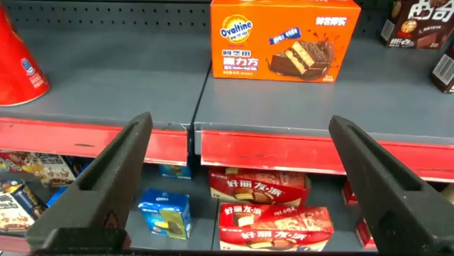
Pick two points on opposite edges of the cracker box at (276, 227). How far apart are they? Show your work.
Real size ≈ 22.4 cm
Edge pixels: (219, 226), (333, 229)
Size in the image = √((333 - 219)² + (229 - 226)²) = 114 px
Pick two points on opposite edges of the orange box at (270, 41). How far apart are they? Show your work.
Real size ≈ 16.4 cm
Edge pixels: (211, 41), (349, 41)
Size in the image = 349 - 211 = 138 px
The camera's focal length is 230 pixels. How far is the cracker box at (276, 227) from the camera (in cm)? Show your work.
Depth = focal length × real size / size in the image = 230 × 22.4 / 114 = 45.2 cm
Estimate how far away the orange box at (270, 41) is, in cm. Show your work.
Depth = focal length × real size / size in the image = 230 × 16.4 / 138 = 27.3 cm
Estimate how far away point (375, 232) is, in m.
0.085
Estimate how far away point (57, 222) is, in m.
0.064
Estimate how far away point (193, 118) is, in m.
0.270
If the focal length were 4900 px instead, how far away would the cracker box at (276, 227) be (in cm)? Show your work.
Depth = focal length × real size / size in the image = 4900 × 22.4 / 114 = 962.8 cm
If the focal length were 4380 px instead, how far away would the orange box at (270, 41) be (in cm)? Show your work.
Depth = focal length × real size / size in the image = 4380 × 16.4 / 138 = 520.5 cm
